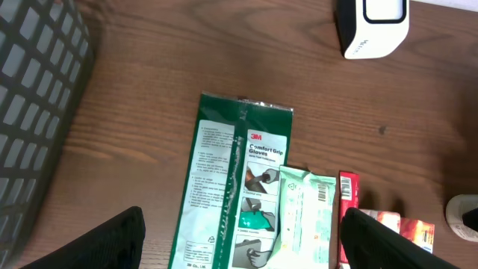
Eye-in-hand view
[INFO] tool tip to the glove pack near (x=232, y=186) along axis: 188 mm
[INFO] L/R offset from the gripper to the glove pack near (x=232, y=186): left 11 mm
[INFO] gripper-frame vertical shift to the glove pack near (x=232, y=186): down 130 mm
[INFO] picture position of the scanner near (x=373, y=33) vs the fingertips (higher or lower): higher
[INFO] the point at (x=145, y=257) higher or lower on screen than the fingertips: lower
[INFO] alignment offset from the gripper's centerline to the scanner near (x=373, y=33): right 199 mm / up 49 mm
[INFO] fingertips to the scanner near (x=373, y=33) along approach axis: 320 mm
